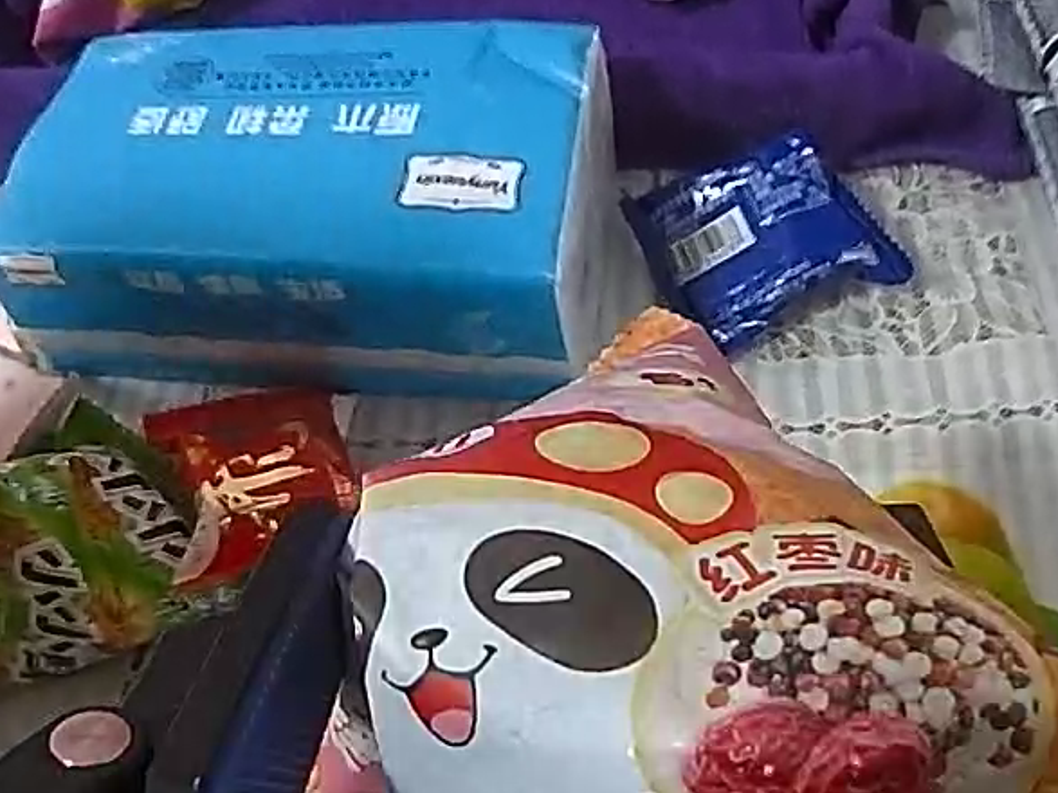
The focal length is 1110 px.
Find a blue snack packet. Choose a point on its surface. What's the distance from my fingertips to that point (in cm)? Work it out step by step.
Where the fingertips would meet: at (616, 549), depth ≈ 12.9 cm
Blue snack packet: at (757, 235), depth ≈ 28.0 cm
Forward = object depth − fingertip depth = 28.0 − 12.9 = 15.1 cm
Right of the fingertips ≈ 3.7 cm
Down from the fingertips ≈ -3.9 cm
Straight-line distance = √(forward² + right² + down²) = √(15.1² + 3.7² + (-3.9)²) = 16.0 cm
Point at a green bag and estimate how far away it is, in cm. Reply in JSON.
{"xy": [54, 568], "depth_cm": 20.3}
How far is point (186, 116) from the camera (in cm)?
26.5
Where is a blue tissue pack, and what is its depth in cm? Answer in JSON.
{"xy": [316, 190], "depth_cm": 24.7}
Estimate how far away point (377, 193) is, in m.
0.244
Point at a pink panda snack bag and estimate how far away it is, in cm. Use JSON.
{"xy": [730, 694], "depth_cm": 7.1}
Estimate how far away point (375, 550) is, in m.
0.087
